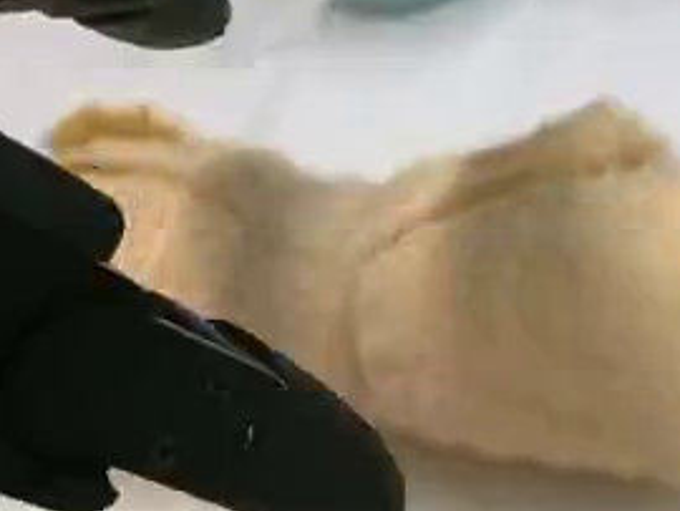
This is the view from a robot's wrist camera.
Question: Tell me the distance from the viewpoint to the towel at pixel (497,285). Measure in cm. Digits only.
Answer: 18.6

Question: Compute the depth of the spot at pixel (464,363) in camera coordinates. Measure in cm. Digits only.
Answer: 18.9

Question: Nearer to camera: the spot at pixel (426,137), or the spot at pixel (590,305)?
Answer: spot at pixel (590,305)

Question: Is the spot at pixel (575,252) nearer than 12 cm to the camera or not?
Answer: No.

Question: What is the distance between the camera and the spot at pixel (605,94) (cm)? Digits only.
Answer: 30.2

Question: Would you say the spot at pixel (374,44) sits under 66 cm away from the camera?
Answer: Yes.

